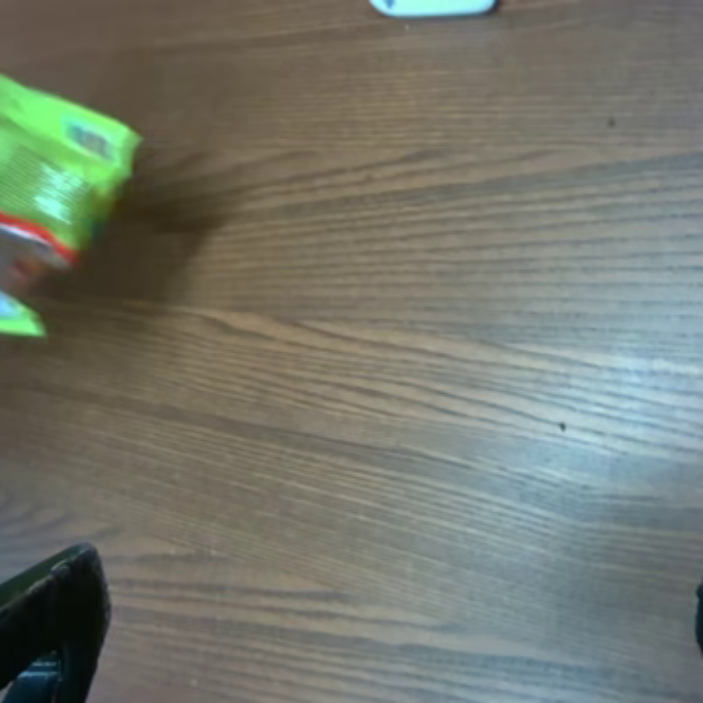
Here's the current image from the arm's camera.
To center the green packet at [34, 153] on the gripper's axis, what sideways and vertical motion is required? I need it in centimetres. It needs 22 cm to the left and 2 cm up.
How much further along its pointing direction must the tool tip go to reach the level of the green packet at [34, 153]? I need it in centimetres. Roughly 32 cm.
